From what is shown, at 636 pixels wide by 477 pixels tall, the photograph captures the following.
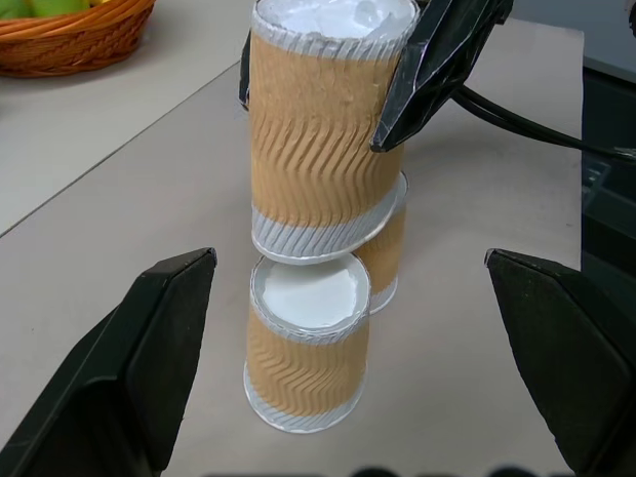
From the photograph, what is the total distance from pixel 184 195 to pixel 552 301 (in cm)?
28.8

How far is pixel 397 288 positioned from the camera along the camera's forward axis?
26.4 centimetres

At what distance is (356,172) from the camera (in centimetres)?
13.2

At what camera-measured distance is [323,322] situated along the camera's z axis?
0.529 ft

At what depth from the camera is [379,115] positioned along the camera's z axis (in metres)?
0.120

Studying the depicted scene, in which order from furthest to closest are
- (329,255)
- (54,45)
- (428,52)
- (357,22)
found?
(54,45) > (329,255) > (357,22) > (428,52)

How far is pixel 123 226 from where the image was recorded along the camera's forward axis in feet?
0.964

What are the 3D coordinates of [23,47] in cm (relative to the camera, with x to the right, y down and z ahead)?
(-27.7, -18.0, 37.3)

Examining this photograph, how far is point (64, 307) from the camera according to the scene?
0.809 ft

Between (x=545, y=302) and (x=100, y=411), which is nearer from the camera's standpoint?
(x=100, y=411)

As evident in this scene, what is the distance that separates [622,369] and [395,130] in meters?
0.076

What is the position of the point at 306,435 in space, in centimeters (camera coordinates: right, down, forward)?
(-0.6, 9.8, 20.0)

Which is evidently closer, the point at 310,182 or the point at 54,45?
the point at 310,182

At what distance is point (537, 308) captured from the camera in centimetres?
8.1

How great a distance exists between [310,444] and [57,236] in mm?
227

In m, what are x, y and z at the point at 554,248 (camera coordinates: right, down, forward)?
(0.173, 0.007, 0.295)

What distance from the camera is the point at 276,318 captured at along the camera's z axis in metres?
0.162

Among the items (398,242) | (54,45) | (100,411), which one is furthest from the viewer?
(54,45)

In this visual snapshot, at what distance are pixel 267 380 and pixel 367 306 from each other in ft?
0.201

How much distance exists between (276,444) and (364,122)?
0.160 m

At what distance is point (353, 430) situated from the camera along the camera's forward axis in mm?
203

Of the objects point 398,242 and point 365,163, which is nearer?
point 365,163

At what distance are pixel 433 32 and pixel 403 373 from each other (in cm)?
17.5
